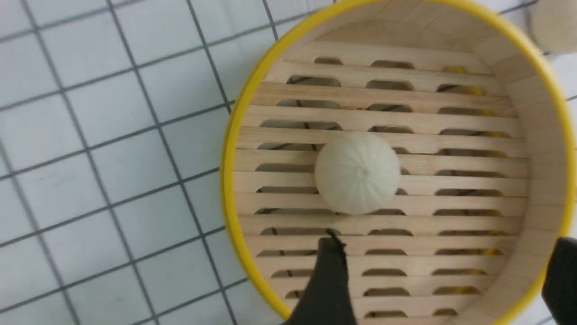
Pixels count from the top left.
| viewer distance to the spot at column 246, row 230 (inches) | 10.1 |
| the spot at column 3, row 194 ↔ the spot at column 98, row 190 distance (inches) | 2.3 |
| the spot at column 98, row 190 z distance from camera (inches) | 10.9 |
| sensor-to-spot at column 3, row 194 distance (inches) | 10.6 |
| lens-to-spot at column 304, row 171 distance (inches) | 10.6 |
| the spot at column 343, row 141 depth (from camera) (inches) | 10.0 |
| range to the spot at column 46, row 19 (inches) | 10.6 |
